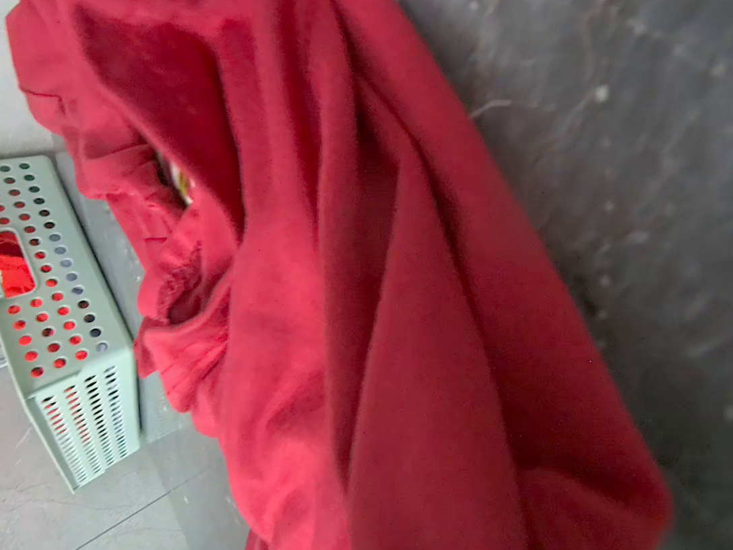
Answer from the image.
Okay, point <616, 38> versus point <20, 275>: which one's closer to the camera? point <616, 38>
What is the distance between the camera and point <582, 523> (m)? approximately 0.066 m
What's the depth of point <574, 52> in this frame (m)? approximately 0.058 m
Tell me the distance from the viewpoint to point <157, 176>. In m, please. approximately 0.208 m
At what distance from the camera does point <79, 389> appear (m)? approximately 0.448 m
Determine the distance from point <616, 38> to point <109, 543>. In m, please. approximately 0.789 m
